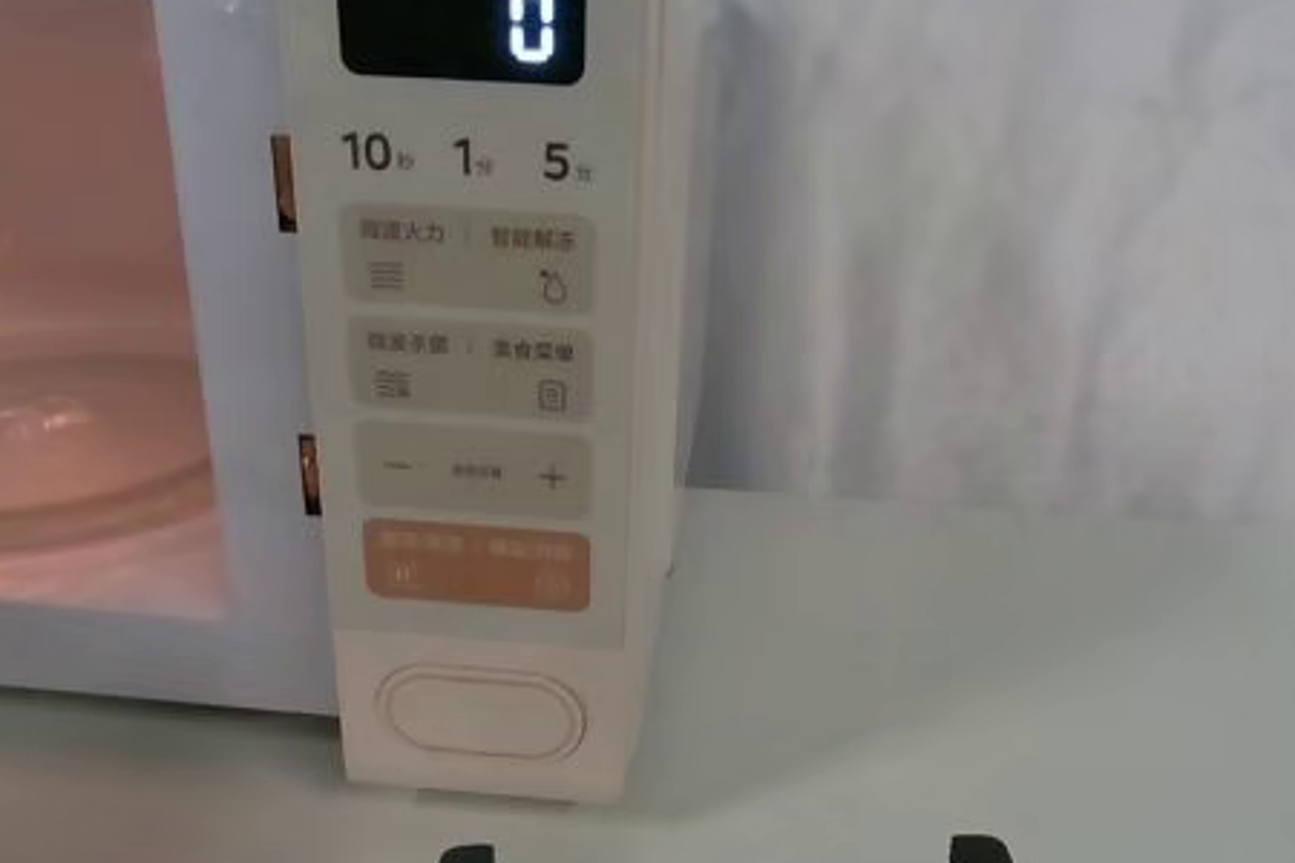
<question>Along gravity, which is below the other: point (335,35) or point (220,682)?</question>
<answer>point (220,682)</answer>
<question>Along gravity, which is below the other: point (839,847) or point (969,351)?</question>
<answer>point (839,847)</answer>
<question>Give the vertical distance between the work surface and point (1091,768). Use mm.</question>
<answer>0</answer>
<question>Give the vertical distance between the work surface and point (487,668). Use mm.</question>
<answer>57</answer>
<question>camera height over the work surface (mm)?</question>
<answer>229</answer>
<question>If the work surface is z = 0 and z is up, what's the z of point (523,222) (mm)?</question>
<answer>175</answer>
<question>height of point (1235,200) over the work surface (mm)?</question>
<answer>139</answer>
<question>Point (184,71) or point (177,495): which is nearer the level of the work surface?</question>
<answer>point (177,495)</answer>
